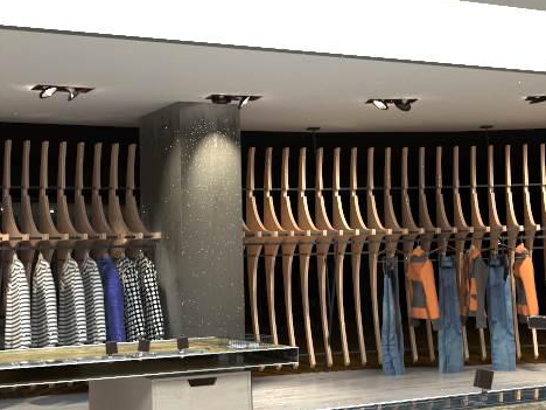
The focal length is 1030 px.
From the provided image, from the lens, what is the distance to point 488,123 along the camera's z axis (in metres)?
11.9

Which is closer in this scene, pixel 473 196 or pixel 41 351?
pixel 41 351

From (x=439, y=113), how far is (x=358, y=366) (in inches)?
126

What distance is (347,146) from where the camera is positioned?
15117 millimetres

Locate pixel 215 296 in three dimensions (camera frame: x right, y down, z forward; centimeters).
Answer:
(-54, 86, 987)

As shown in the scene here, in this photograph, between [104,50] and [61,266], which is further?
[61,266]

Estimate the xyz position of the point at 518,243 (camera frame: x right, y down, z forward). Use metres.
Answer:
(6.15, 0.96, 25.69)

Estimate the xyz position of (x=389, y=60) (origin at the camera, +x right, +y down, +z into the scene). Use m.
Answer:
(0.77, -0.96, 6.81)

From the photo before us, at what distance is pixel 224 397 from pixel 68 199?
12.4 m

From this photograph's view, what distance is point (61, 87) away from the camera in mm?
8973

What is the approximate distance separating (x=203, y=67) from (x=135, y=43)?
0.99 metres

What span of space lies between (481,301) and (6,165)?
16.5 ft

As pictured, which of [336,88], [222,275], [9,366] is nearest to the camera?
[9,366]

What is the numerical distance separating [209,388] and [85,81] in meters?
3.90

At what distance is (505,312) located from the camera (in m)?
11.1

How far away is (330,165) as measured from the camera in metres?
17.9

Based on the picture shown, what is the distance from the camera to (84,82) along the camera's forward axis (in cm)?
874

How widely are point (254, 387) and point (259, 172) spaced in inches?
346

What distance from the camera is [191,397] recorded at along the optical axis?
5.54 meters

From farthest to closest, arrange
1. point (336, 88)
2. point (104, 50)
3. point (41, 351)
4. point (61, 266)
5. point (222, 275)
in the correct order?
point (61, 266) > point (222, 275) > point (336, 88) > point (104, 50) > point (41, 351)

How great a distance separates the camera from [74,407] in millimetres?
9308

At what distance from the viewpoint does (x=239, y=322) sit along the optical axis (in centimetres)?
996

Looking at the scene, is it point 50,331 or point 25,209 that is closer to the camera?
point 50,331
